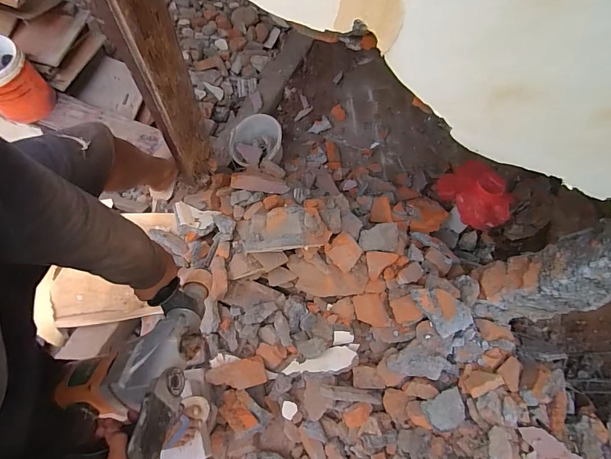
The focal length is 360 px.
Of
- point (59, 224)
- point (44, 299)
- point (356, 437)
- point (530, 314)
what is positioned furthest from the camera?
point (44, 299)

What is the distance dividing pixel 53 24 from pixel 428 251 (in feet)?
4.996

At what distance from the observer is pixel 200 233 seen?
53.72 inches

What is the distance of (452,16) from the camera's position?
409mm

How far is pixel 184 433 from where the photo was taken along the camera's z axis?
1.124 meters

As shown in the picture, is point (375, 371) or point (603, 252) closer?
point (603, 252)

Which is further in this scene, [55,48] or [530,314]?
[55,48]

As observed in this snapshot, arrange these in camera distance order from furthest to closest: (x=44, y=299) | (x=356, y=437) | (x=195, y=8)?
(x=195, y=8) > (x=44, y=299) > (x=356, y=437)

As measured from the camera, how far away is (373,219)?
146.5cm

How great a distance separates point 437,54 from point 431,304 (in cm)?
81.0

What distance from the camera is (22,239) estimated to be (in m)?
0.340

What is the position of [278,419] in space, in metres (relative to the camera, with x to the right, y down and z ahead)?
(-0.103, 0.728, 1.385)

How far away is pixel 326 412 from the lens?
52.63 inches

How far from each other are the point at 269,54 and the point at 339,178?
0.975 m

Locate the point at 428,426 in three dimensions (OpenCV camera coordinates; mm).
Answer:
(375, 598, 1097)

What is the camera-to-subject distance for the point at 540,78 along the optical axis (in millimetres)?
435

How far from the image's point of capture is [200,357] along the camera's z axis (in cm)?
139.1

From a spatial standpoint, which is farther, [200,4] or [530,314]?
[200,4]

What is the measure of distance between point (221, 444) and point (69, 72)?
146.1 cm

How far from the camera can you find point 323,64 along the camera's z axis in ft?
6.989

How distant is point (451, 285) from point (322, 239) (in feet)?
1.462

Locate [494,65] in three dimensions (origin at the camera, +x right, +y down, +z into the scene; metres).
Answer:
(0.232, -0.201, 0.444)

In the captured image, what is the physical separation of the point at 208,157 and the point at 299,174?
1.937 feet
